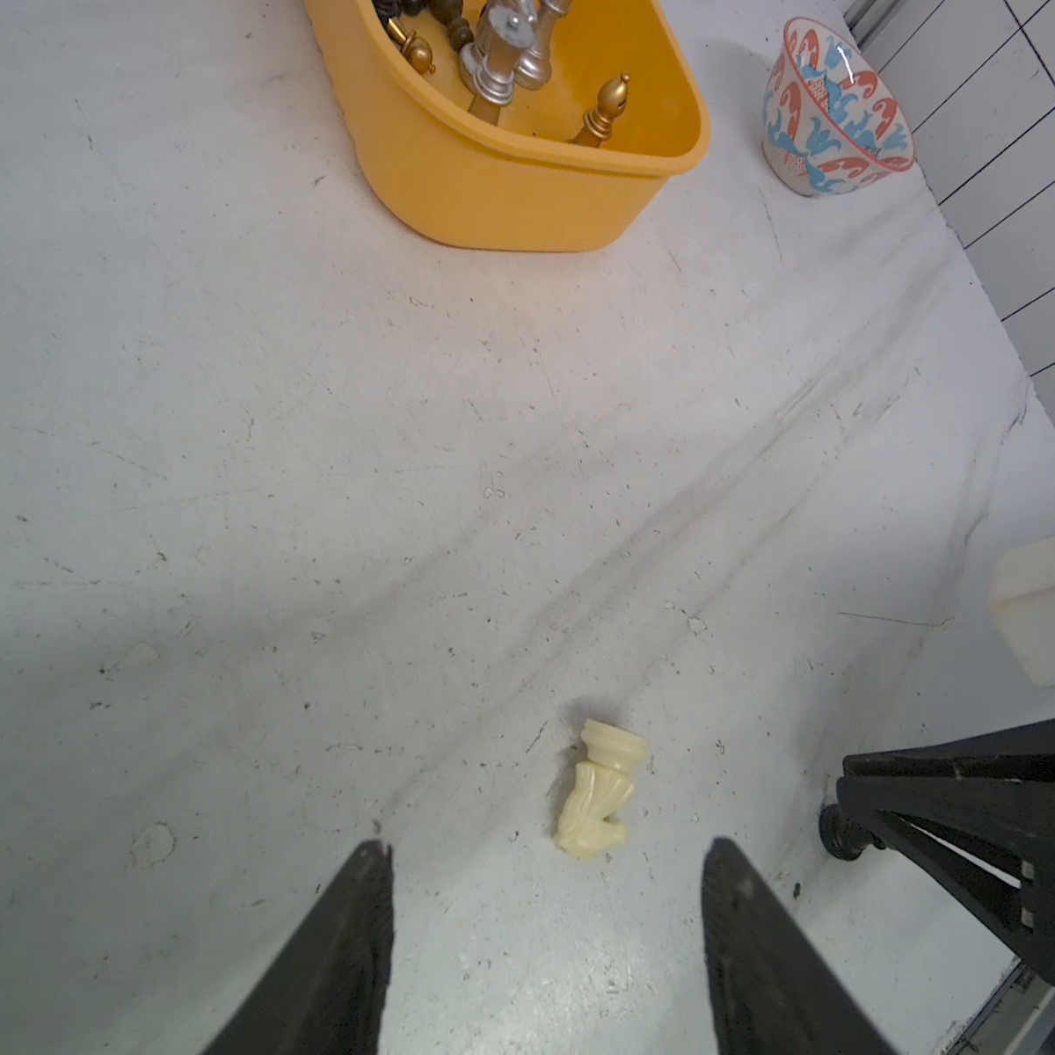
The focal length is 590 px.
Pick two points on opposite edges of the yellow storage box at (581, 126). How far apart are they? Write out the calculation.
Actual size: about 16.0 cm
Endpoints: (346, 126), (710, 126)
Apparent size = 710 - 346 = 364 px
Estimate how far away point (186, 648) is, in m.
0.171
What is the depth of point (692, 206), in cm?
36.2
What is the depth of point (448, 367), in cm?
24.4
